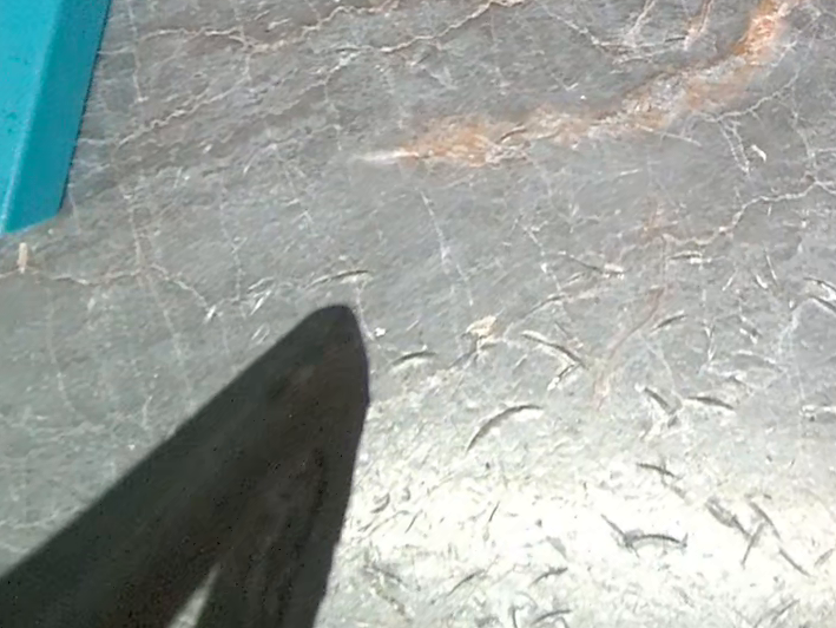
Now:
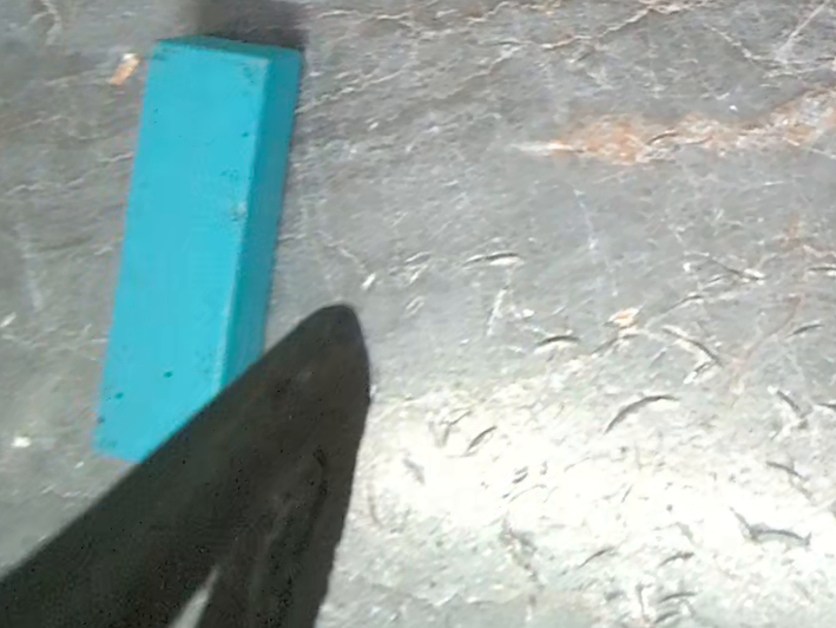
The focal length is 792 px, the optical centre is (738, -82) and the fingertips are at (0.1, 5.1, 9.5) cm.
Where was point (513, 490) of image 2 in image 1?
[374, 520]
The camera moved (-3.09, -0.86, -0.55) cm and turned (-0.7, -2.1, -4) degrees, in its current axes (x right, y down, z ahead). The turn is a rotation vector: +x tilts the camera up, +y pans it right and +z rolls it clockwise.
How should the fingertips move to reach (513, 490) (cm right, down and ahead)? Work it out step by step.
Same point in image 1: (374, 520)
Lens distortion: small
Corrected for the turn = (374, 520) rotated by (0.7, 2.1, 4) degrees = (372, 470)
Parallax in x = 372 − 513 = -141 px
Pixels from centre = 372 − 738 = -366 px
Depth = (focal length × move right − pixels from centre × move ahead) ÷ parallax = (792 × (-3.09) − (-366) × (-0.55)) ÷ (-141) = (-2447.28 − 201.3) ÷ (-141) = -2648.58 ÷ (-141) = 18.8 cm
Right of the camera ≈ -5.3 cm
Down from the camera ≈ 12.7 cm
From the fingertips = (right, down, depth) − fingertips = (-5.3, 12.7, 18.8) − (0.1, 5.1, 9.5) = (-5.4, 7.6, 9.3) cm
Would the fingertips close on that exact spot? no
